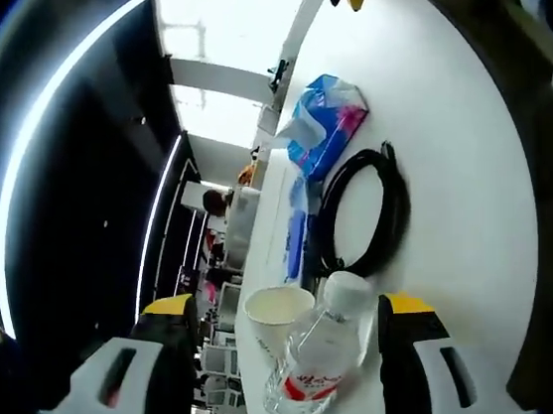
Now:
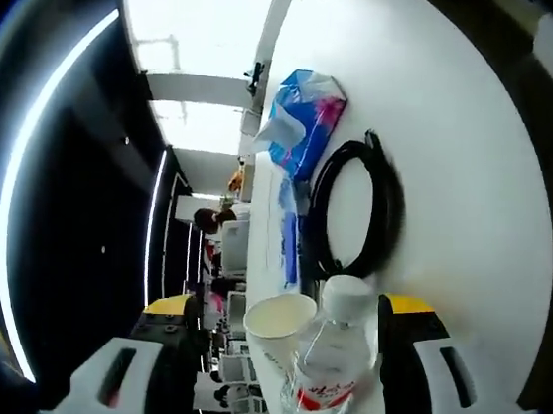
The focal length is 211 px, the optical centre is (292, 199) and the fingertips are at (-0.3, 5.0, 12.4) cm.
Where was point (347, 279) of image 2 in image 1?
[349, 275]
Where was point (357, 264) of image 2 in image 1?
[360, 264]
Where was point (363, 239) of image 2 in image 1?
[368, 242]
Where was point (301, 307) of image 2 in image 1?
[300, 299]
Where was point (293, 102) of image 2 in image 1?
[317, 106]
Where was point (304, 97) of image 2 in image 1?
[328, 102]
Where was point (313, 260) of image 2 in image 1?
[317, 257]
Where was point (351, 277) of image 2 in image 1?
[353, 275]
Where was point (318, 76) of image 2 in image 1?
[343, 84]
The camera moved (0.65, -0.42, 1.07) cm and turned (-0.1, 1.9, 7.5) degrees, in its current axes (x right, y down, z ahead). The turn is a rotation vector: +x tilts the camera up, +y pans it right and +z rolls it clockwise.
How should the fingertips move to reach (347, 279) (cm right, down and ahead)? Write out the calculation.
In image 1: (349, 275)
Lens distortion: small
Without the rotation = (349, 275) rotated by (0.1, -1.9, -7.5) degrees = (351, 266)
Disparity in y = 266 − 279 = -13 px
Pixels from centre = 266 − 199 = 67 px
Depth = (focal length × move down − pixels from centre × move ahead) ÷ disparity = (211 × (-0.42) − 67 × 1.07) ÷ (-13) = (-88.62 − 71.69) ÷ (-13) = -160.31 ÷ (-13) = 12.3 cm
Right of the camera ≈ 3.5 cm
Down from the camera ≈ 5.0 cm
Offset = (right, down, depth) − fingertips = (3.5, 5.0, 12.3) − (-0.3, 5.0, 12.4) = (3.8, 0.0, -0.1) cm
Would closing now pinch that exact spot? maybe
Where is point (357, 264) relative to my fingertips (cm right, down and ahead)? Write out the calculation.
In image 1: (360, 264)
Lens distortion: small
Without the rotation = (360, 264) rotated by (0.1, -1.9, -7.5) degrees = (360, 254)
Disparity in y = 254 − 264 = -10 px
Pixels from centre = 254 − 199 = 55 px
Depth = (focal length × move down − pixels from centre × move ahead) ÷ disparity = (211 × (-0.42) − 55 × 1.07) ÷ (-10) = (-88.62 − 58.85) ÷ (-10) = -147.47 ÷ (-10) = 14.7 cm
Right of the camera ≈ 4.9 cm
Down from the camera ≈ 4.9 cm
Offset = (right, down, depth) − fingertips = (4.9, 4.9, 14.7) − (-0.3, 5.0, 12.4) = (5.2, -0.1, 2.3) cm
Would closing now pinch that exact spot? no
